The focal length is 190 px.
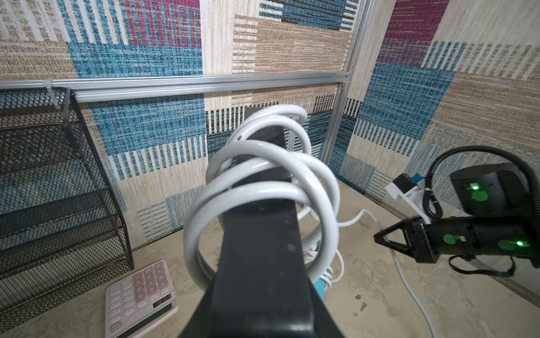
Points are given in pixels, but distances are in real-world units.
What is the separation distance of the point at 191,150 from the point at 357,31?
66.0 centimetres

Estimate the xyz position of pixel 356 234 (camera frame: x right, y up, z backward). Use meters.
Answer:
(0.290, -0.201, -0.573)

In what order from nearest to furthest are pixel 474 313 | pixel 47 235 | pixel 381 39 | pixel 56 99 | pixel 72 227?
pixel 56 99 → pixel 47 235 → pixel 72 227 → pixel 474 313 → pixel 381 39

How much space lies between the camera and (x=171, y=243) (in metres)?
0.50

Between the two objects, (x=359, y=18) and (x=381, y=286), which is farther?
(x=359, y=18)

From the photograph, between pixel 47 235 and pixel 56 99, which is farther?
pixel 47 235

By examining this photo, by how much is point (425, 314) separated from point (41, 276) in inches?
30.63

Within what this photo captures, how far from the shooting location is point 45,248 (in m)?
0.34

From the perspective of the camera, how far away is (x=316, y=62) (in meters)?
0.61

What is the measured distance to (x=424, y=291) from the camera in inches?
17.96

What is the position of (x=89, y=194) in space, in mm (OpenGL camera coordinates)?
(-327, -54, -359)

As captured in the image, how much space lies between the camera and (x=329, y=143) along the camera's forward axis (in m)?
0.84

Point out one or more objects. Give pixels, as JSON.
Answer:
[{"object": "black power strip", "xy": [260, 234]}]

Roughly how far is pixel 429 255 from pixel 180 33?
0.58 metres

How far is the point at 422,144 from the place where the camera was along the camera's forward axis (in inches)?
23.52

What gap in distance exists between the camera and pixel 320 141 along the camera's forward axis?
0.83m

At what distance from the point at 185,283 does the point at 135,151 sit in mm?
294

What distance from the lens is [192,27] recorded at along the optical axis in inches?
14.11
